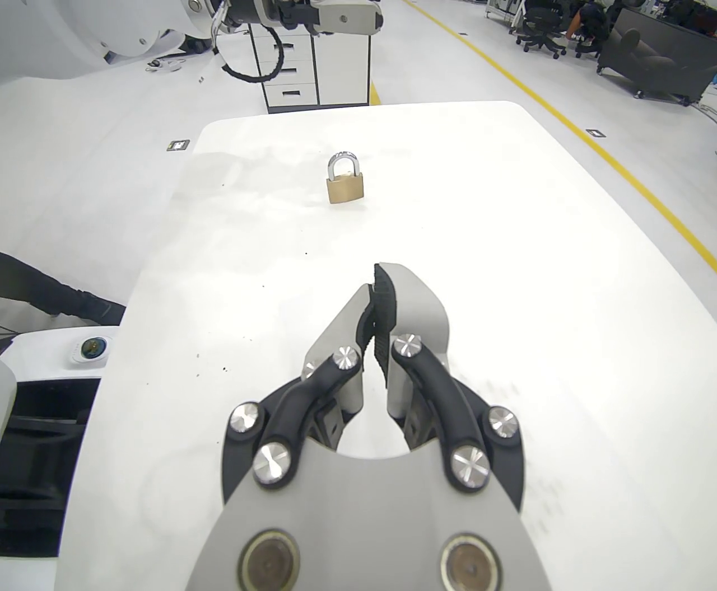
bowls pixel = Not visible
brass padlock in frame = Yes
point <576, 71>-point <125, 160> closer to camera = Point <125, 160>
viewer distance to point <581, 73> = 2.88 m
